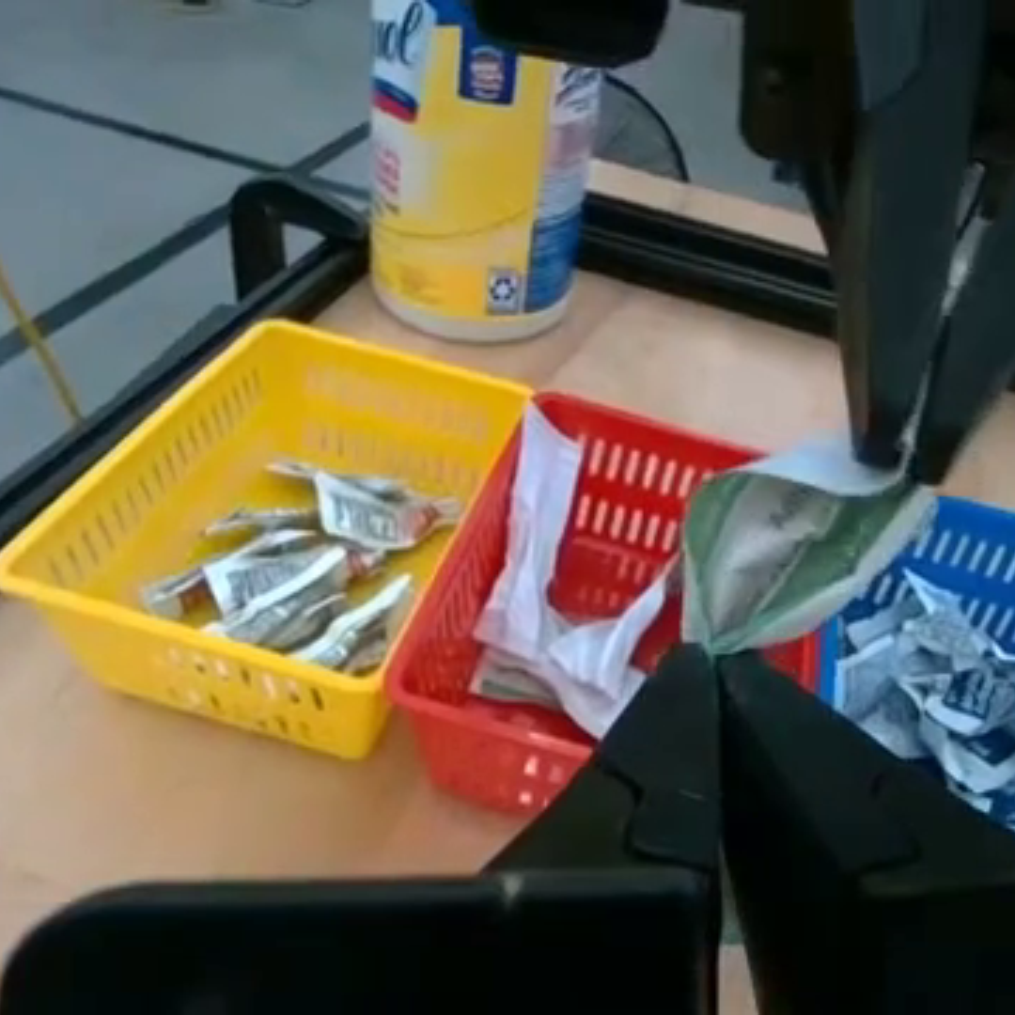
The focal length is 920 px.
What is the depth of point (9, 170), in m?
2.293
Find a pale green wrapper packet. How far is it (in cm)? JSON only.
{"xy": [782, 551], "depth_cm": 10.4}
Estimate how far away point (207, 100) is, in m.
2.841
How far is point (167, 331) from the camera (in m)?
1.893
